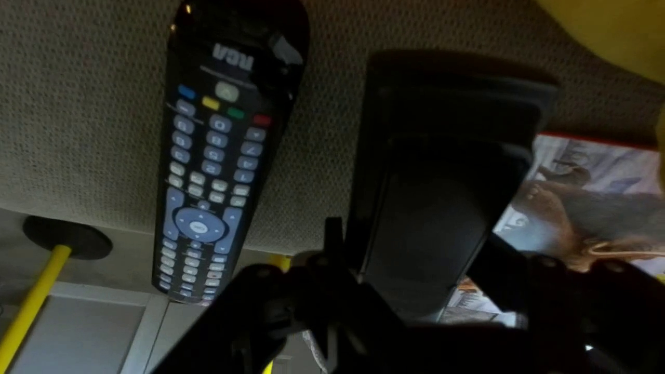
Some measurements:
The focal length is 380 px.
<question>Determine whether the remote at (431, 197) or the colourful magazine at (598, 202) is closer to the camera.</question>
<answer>Looks like the remote.</answer>
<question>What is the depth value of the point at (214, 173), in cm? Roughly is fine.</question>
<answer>17 centimeters from the camera.</answer>
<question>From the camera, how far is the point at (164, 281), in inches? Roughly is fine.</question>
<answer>The camera is 9 inches from the point at (164, 281).</answer>
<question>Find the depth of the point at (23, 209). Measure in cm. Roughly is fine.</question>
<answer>Maybe 24 centimeters.</answer>
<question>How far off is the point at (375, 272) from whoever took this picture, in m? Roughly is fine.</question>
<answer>That's 0.14 meters.</answer>
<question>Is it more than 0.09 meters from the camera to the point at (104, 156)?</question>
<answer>Yep</answer>
